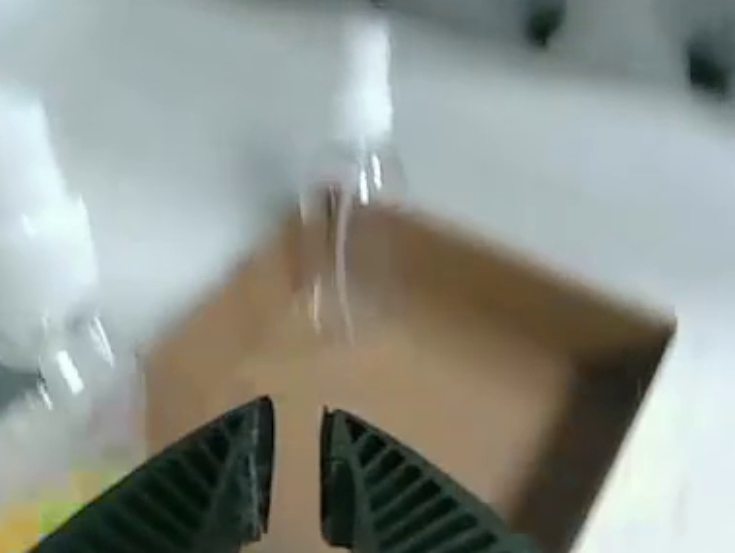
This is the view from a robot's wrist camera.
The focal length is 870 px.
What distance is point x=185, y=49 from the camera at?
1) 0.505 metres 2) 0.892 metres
1
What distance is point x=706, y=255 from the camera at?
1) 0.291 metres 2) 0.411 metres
2
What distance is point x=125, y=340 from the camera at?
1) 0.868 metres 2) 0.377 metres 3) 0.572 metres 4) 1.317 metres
2
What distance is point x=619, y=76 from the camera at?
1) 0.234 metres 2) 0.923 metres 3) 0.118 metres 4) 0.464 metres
4
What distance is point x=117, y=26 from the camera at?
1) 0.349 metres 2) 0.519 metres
2
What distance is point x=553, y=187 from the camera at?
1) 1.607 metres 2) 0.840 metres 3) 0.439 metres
3
